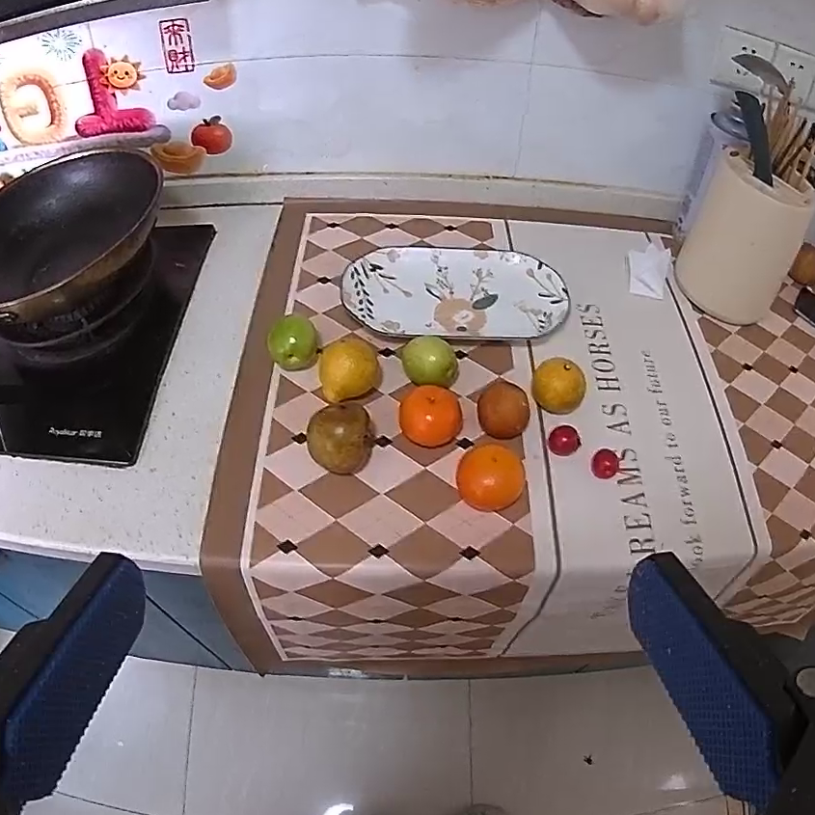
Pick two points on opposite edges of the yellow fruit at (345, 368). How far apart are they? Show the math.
True size ~ 6.1 cm
Edges: (319, 375), (378, 360)
Apparent size = sqrt((378 - 319)**2 + (375 - 360)**2) = 61 px
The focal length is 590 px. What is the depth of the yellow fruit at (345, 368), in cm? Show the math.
Depth = focal length * true size / apparent size = 590 * 6.1 / 61 = 59.0 cm
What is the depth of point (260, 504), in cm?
54.6
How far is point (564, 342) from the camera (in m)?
0.678
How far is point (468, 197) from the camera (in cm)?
84.1
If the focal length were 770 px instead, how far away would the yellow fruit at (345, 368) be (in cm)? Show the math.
Depth = focal length * true size / apparent size = 770 * 6.1 / 61 = 77.0 cm
